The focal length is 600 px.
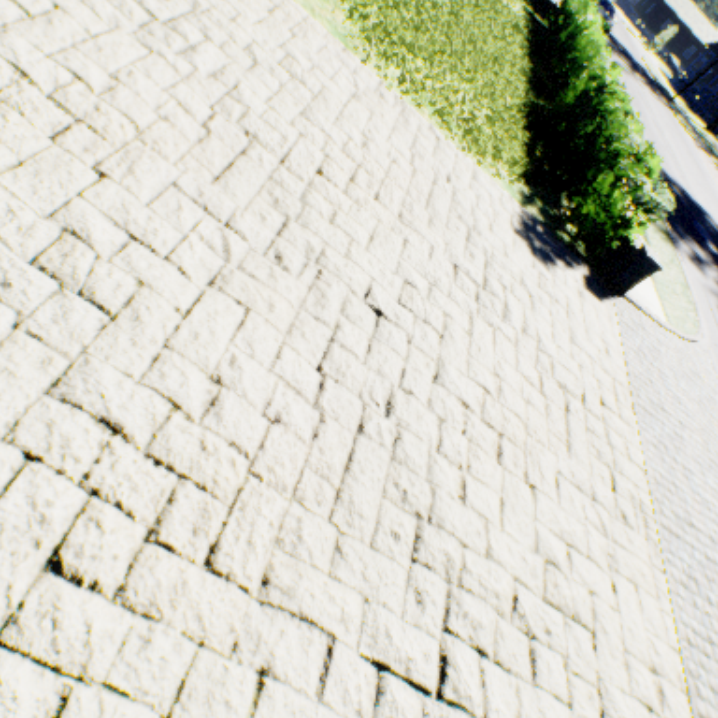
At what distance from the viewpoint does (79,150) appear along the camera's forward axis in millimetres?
4916

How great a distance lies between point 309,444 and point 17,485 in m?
1.99

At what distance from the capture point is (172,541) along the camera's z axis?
3.80 meters

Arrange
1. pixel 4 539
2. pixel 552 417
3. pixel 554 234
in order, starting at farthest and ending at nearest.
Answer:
pixel 554 234 → pixel 552 417 → pixel 4 539

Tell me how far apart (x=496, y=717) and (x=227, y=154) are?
5477mm

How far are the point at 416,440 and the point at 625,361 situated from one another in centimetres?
565

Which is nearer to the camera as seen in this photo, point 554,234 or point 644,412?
point 644,412

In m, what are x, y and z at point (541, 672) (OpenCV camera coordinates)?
(1.50, 2.53, 5.05)

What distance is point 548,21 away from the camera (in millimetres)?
23659

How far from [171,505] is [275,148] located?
14.1 ft

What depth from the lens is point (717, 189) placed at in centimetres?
3076

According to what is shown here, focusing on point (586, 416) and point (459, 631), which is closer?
point (459, 631)

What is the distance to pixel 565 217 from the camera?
11.0 metres

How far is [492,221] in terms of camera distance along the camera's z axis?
9.38 metres

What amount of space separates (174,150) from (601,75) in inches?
536

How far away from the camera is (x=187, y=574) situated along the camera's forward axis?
376cm

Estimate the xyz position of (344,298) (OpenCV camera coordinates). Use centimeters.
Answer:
(-13, -63, 603)

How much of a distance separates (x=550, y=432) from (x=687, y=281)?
10421 millimetres

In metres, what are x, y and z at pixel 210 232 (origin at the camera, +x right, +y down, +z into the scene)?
(-1.31, -1.14, 5.35)

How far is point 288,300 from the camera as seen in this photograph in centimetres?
551

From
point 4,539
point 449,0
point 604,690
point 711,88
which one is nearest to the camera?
point 4,539

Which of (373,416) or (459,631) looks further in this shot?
(373,416)

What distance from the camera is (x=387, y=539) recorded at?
4.79 metres
